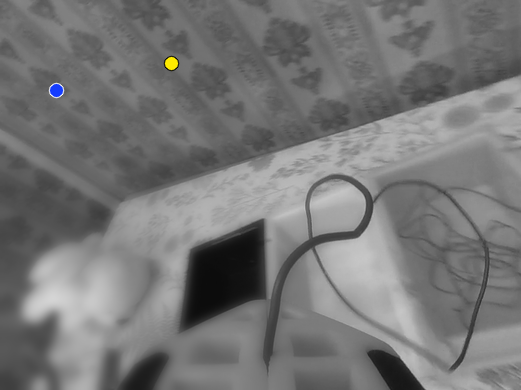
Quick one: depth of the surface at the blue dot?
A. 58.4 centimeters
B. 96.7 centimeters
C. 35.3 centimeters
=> A
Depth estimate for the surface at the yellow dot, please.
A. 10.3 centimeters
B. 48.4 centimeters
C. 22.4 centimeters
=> B
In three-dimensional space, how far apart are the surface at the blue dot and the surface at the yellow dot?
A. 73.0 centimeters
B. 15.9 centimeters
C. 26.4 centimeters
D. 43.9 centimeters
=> C
